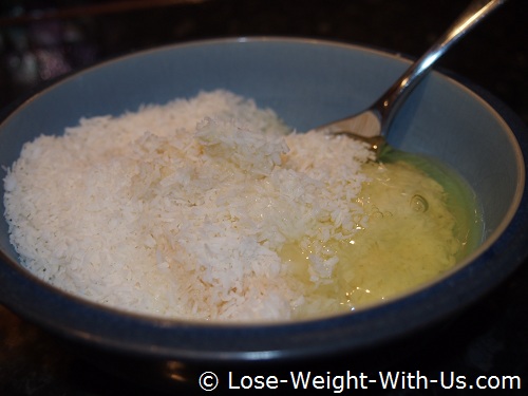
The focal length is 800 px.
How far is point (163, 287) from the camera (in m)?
0.236
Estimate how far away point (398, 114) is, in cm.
30.6
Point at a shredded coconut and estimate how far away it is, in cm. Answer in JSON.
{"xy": [185, 208], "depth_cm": 24.9}
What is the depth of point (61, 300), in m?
0.197
